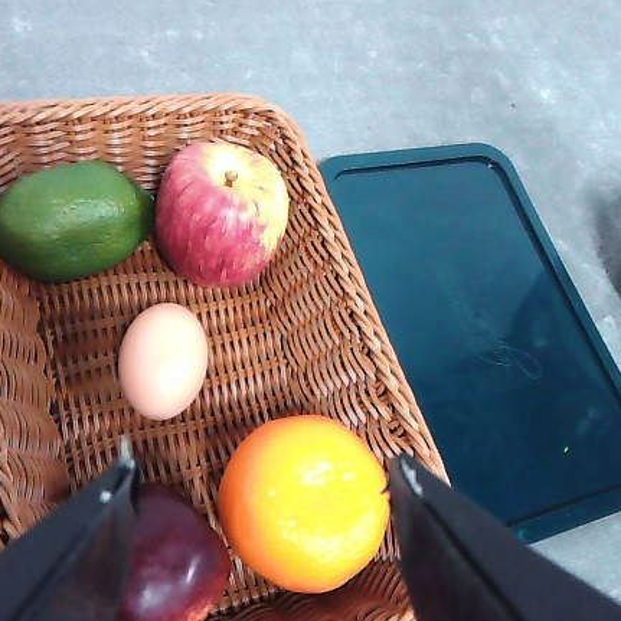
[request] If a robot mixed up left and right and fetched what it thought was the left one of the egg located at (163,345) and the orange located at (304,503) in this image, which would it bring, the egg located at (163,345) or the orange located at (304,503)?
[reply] the orange
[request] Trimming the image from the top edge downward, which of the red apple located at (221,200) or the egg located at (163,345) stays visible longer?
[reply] the egg
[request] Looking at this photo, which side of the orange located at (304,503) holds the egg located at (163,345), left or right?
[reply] left
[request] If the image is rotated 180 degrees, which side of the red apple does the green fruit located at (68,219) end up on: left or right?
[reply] right
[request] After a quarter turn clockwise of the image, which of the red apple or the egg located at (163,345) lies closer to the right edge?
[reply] the red apple
